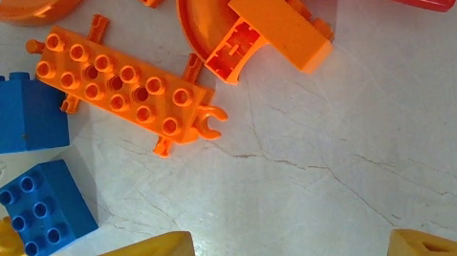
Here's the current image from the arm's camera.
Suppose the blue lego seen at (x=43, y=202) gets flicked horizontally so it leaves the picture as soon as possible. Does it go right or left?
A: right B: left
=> B: left
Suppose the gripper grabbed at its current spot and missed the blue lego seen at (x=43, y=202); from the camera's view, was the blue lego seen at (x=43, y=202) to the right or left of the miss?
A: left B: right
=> A: left
